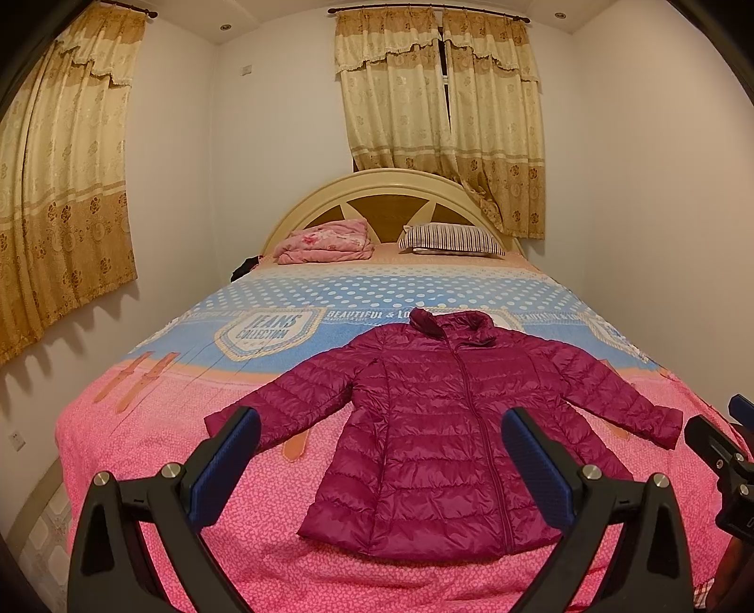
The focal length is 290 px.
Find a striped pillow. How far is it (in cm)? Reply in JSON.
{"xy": [450, 237], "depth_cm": 163.4}
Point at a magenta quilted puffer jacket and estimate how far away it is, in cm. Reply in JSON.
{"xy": [438, 425], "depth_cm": 42.9}
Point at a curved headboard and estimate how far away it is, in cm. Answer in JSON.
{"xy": [390, 188], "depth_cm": 180.6}
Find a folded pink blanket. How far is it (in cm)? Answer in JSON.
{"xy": [325, 241], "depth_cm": 158.8}
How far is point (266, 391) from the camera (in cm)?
52.5
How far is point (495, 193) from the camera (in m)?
1.726
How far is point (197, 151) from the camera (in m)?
1.647
